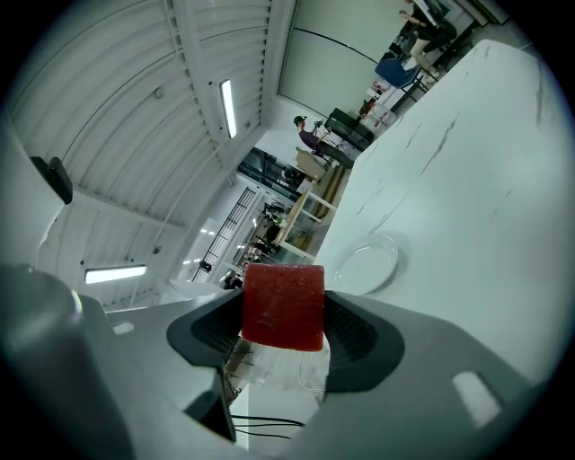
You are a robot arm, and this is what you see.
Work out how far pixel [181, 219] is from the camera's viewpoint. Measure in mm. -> Estimated at 2860 mm.
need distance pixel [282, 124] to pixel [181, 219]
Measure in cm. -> Estimated: 405.6 cm.
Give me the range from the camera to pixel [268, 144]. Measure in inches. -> I'd estimate 191.0 in.
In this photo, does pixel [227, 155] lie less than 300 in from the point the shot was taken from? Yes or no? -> yes
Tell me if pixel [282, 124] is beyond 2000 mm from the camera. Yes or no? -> yes
